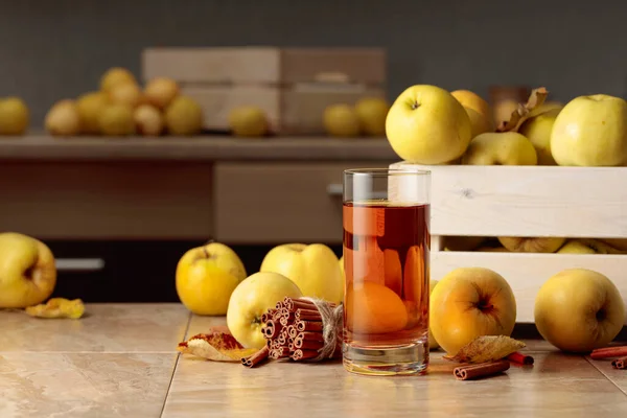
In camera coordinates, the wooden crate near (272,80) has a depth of 2.5 metres.
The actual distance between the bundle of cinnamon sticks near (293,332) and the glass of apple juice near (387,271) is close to 0.1 metres.
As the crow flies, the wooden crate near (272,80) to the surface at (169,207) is 0.4 metres.
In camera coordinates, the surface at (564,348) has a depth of 1.1 metres.
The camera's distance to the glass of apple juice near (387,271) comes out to 1.1 metres.
